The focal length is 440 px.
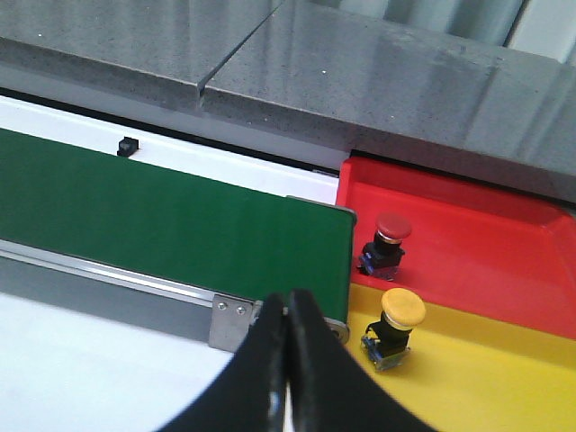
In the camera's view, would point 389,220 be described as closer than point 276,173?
Yes

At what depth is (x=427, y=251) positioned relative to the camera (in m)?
0.552

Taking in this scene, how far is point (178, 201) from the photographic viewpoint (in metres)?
0.443

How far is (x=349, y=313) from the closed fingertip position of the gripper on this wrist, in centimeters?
35.3

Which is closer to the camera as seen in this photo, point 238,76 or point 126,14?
point 238,76

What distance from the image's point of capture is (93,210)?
413 mm

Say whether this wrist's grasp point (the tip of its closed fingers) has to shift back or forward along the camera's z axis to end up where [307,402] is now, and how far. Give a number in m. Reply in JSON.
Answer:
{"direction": "back", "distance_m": 0.048}

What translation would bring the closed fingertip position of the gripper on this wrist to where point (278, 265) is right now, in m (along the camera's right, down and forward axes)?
(-0.009, 0.022, 0.280)

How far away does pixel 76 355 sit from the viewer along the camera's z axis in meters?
0.372

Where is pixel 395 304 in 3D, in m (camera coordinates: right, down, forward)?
(0.092, 0.083, 0.372)

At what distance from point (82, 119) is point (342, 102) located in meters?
0.386

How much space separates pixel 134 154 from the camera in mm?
618

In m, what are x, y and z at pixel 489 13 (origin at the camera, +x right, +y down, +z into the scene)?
(0.490, -0.461, 1.077)

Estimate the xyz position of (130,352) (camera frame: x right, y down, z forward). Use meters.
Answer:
(-0.133, 0.126, 0.383)

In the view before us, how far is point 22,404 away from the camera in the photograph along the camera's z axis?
335mm

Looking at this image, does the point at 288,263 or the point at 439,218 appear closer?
the point at 288,263

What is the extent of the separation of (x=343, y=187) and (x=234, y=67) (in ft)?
0.831

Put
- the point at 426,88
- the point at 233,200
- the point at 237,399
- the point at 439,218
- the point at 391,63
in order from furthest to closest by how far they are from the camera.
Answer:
the point at 391,63
the point at 426,88
the point at 439,218
the point at 233,200
the point at 237,399

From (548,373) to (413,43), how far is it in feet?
2.343

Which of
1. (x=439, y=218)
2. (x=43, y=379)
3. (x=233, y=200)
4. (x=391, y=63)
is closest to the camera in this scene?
(x=43, y=379)

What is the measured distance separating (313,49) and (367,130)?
27.7 centimetres

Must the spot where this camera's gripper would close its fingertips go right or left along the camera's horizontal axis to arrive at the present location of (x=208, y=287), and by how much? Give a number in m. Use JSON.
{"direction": "left", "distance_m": 0.066}

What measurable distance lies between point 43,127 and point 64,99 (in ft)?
0.199

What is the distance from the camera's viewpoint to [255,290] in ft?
1.212

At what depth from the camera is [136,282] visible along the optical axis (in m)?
0.368

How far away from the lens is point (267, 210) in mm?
454

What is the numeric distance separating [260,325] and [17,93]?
735mm
